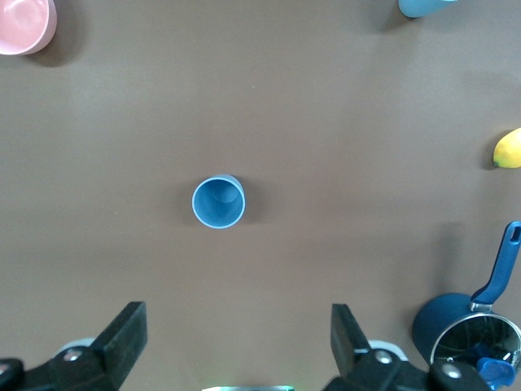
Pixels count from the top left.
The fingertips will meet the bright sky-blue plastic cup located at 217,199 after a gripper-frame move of 6.6 cm left, 0.7 cm up and 40.6 cm forward.
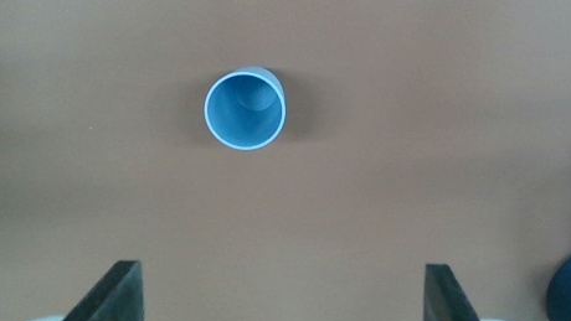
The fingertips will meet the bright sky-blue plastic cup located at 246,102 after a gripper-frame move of 7.1 cm left, 1.2 cm up and 40.6 cm forward.
